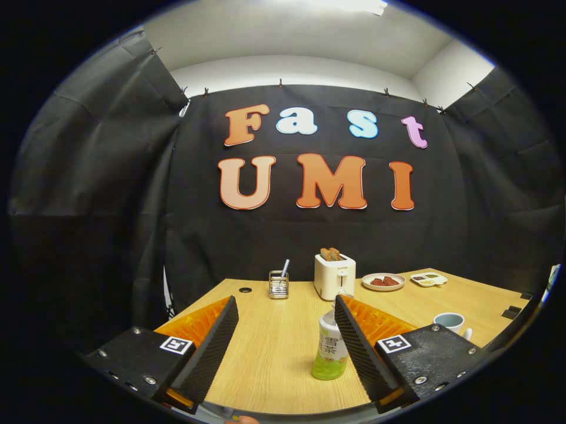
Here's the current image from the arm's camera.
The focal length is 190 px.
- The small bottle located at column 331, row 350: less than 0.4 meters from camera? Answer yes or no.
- Yes
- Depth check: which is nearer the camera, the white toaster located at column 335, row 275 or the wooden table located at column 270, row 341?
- It looks like the wooden table is nearer.
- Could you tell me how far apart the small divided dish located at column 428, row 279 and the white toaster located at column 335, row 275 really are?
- About 0.467 meters, straight-line.
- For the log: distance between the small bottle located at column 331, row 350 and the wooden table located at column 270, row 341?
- They're about 0.220 meters apart.
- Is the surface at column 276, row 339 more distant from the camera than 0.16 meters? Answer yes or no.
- Yes
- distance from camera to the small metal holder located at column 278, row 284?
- The camera is 0.624 meters from the small metal holder located at column 278, row 284.
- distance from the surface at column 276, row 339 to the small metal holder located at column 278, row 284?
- Around 0.274 meters, point to point.
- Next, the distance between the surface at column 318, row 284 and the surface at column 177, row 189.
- About 0.833 meters.
